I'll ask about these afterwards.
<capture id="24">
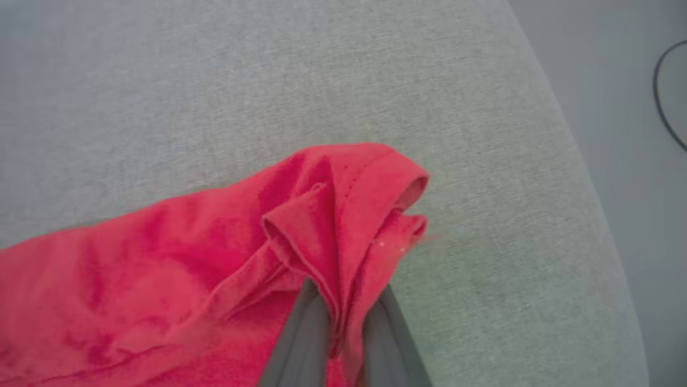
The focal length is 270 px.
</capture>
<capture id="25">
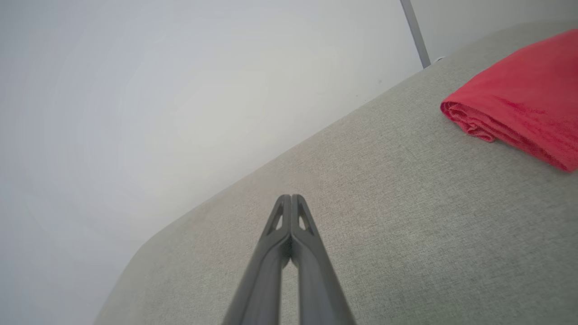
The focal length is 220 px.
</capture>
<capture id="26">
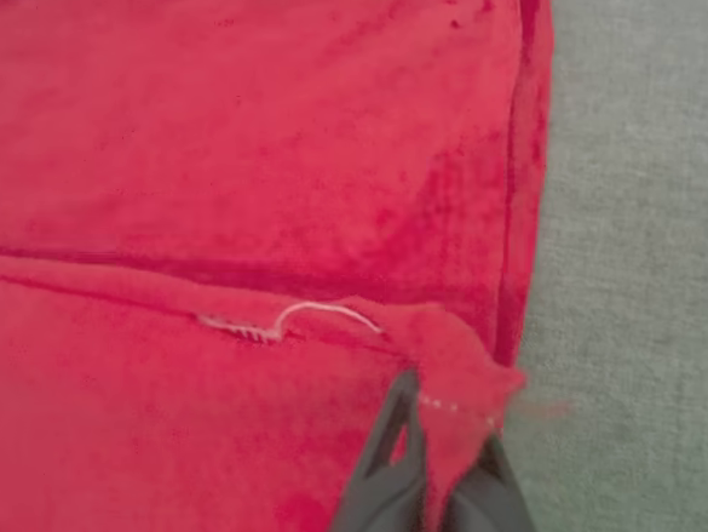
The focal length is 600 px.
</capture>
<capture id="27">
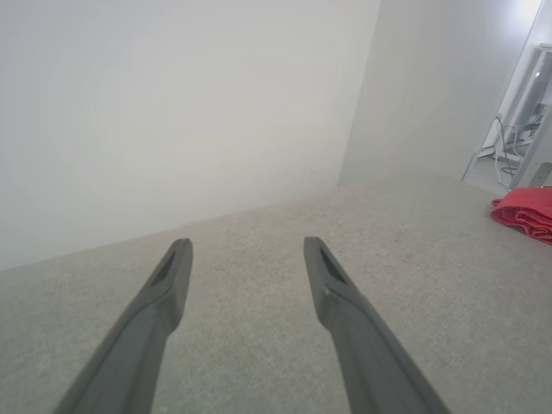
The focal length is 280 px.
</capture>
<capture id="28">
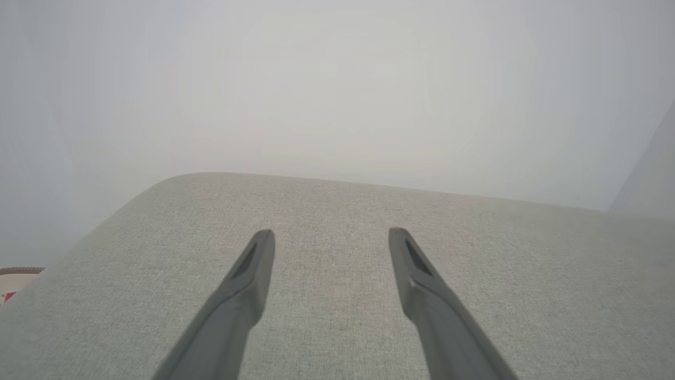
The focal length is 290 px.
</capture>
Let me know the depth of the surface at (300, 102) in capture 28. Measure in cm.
~61.6 centimetres.
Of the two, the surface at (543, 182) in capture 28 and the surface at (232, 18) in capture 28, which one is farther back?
The surface at (543, 182) in capture 28.
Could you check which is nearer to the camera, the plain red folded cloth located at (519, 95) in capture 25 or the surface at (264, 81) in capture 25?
The plain red folded cloth located at (519, 95) in capture 25.
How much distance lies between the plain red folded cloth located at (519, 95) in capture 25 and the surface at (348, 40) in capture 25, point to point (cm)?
~41.6 centimetres.
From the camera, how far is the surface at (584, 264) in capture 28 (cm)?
~32.7 centimetres.
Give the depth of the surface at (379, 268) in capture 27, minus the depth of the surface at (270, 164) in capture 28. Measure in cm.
-41.1 centimetres.
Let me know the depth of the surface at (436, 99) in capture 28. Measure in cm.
~60.9 centimetres.
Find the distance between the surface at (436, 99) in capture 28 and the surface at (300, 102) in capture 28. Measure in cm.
~28.3 centimetres.
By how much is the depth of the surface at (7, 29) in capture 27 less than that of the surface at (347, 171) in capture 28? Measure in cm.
41.7 centimetres.
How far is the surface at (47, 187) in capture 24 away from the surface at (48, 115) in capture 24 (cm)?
~5.5 centimetres.
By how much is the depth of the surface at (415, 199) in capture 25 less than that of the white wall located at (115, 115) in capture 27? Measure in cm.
15.3 centimetres.
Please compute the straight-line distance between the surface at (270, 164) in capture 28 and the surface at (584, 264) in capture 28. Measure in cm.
~58.7 centimetres.
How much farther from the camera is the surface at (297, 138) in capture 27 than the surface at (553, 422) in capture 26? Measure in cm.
44.2 centimetres.
